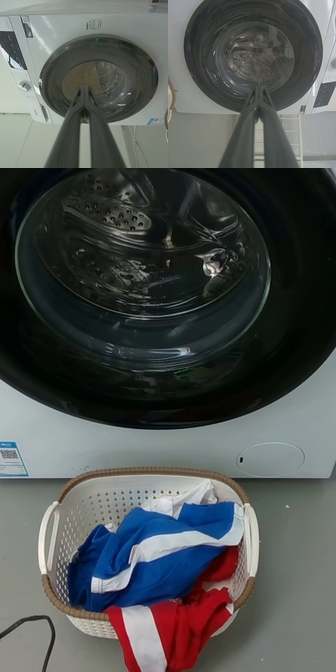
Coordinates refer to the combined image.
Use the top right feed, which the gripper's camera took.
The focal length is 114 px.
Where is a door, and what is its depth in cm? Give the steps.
Pixel: (199, 47)
Edge pixels: (184, 56), (322, 56)
Span in pixels = 322 - 184 = 138 px
Real span ~ 48.2 cm
Depth = focal length * real span / span in pixels = 114 * 48.2 / 138 = 39.8 cm
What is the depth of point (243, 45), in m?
0.46
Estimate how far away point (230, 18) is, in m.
0.35
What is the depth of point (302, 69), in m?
0.43
